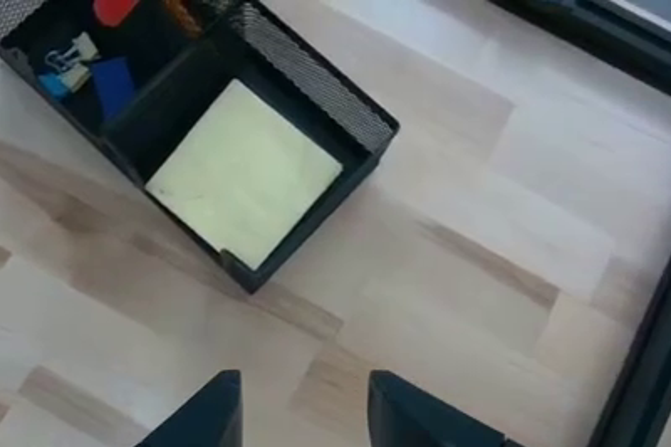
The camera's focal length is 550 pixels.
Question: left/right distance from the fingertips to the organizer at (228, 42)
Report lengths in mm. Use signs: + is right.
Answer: -31

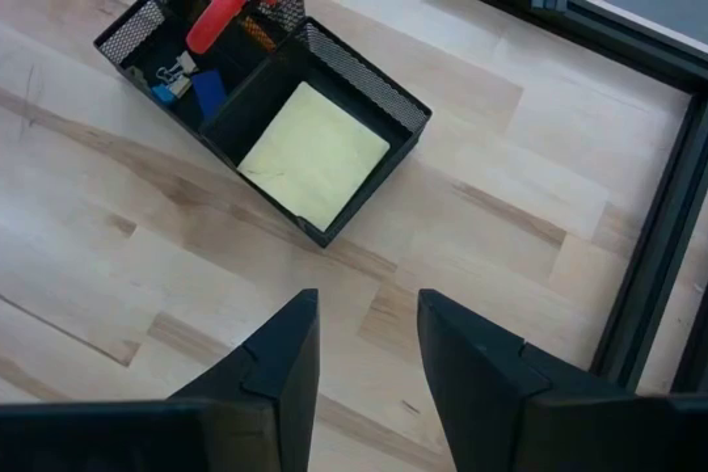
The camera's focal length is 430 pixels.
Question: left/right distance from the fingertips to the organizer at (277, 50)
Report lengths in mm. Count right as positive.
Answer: -50

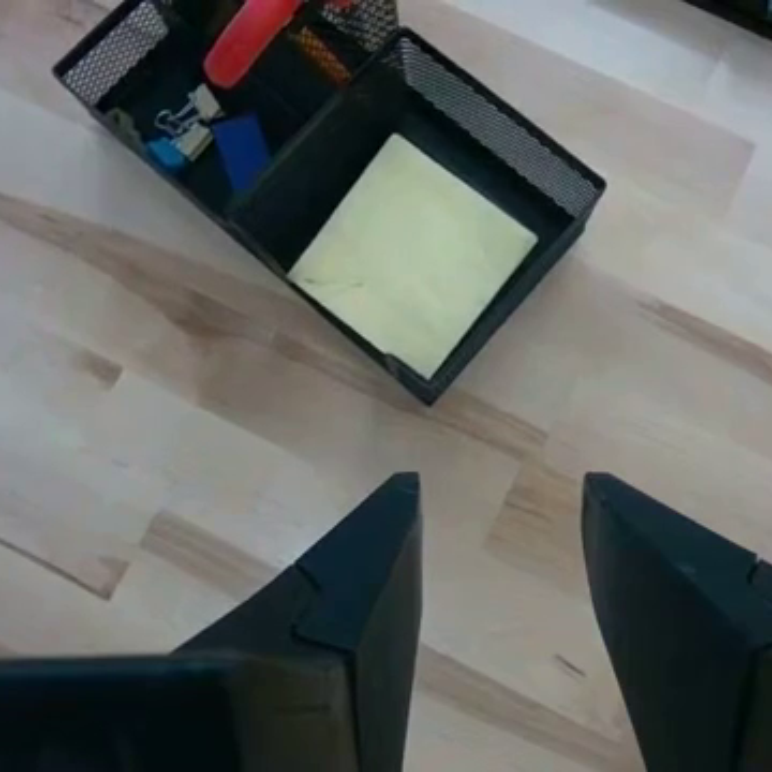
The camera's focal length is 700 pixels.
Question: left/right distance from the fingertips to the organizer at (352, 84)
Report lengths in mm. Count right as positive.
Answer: -50

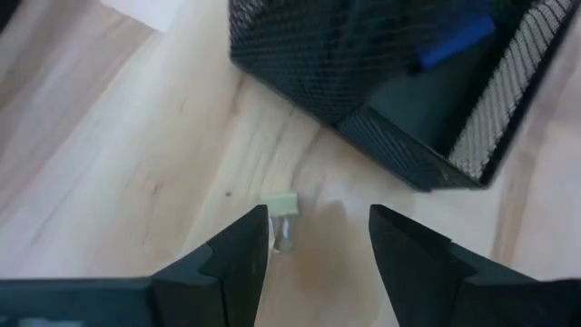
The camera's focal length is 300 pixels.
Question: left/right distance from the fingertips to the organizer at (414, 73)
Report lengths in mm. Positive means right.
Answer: 46

